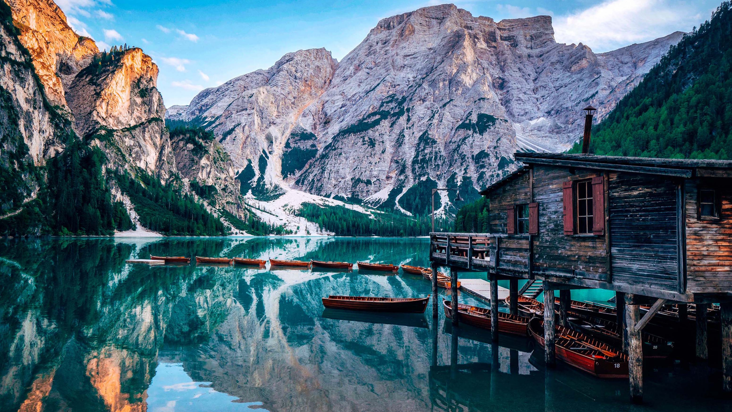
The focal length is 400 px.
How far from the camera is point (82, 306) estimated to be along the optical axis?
120ft

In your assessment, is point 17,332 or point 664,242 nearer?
point 664,242

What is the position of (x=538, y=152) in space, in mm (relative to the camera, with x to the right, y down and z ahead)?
(8850, -2741, 20641)

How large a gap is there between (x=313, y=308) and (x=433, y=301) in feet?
40.8

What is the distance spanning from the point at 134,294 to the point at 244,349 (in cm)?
2560

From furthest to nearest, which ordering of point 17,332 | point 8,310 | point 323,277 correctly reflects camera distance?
1. point 323,277
2. point 8,310
3. point 17,332

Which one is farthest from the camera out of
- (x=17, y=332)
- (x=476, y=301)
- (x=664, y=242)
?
(x=476, y=301)

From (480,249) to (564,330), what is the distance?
707 cm

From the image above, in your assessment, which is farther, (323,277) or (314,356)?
(323,277)

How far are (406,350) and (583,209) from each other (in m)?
13.8

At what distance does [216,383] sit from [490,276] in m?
17.2

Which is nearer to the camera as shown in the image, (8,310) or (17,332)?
(17,332)

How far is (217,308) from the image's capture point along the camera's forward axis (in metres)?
38.8

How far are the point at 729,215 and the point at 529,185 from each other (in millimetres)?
8983

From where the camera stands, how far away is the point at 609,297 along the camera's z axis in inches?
1831

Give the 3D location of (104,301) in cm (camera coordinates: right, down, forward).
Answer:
(-2557, 932, 3919)

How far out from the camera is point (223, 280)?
59469mm

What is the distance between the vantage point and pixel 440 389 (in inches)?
762

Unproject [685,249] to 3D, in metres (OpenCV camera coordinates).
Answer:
(11.62, 1.58, 14.59)

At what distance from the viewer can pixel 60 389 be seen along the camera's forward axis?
18.0 metres

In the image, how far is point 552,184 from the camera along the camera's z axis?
20766 millimetres

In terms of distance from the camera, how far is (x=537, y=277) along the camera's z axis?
22.0 metres

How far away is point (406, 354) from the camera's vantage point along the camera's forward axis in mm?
25078
